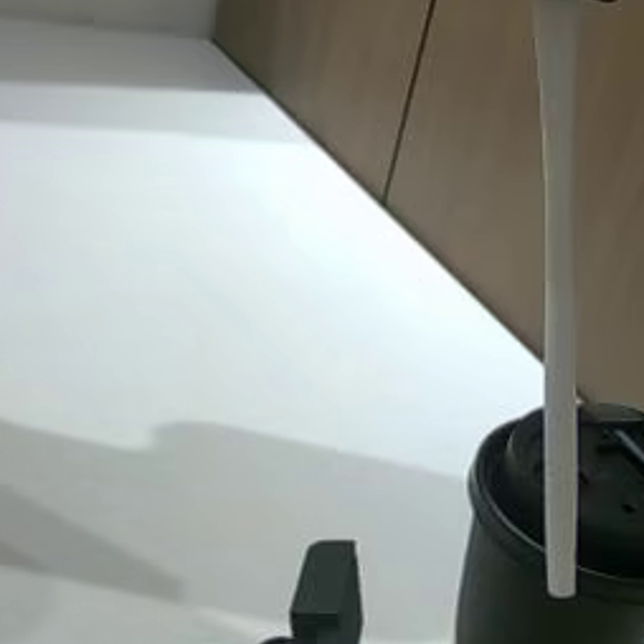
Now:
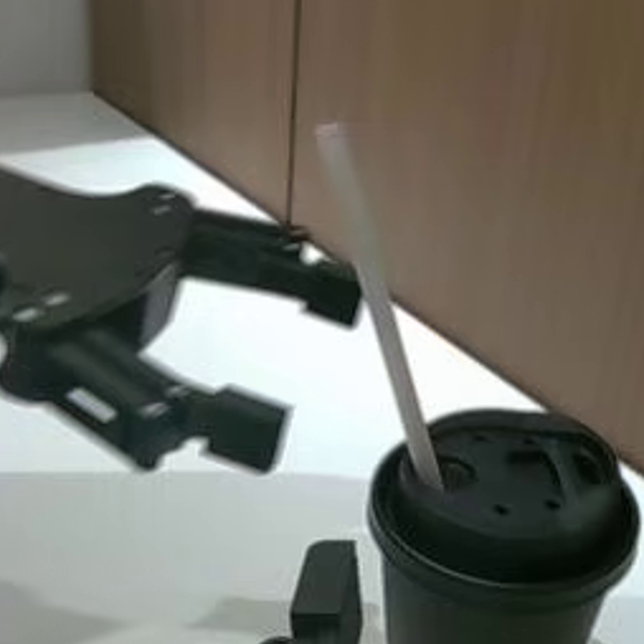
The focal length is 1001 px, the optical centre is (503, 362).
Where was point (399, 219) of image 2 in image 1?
[500, 213]
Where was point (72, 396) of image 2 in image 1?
moved
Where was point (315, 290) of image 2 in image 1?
moved
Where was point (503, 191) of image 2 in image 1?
[613, 202]
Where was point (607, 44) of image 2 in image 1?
out of view
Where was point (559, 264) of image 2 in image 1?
out of view
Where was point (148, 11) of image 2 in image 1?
out of view
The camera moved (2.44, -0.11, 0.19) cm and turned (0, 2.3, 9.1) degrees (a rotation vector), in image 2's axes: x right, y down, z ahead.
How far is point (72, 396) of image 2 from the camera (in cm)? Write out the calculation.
Same point in image 1: it moved, so can't triangulate
Depth by eye ~ 24.6 cm
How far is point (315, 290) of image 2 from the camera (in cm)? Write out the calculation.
Same point in image 1: it moved, so can't triangulate
Depth by eye ~ 32.2 cm
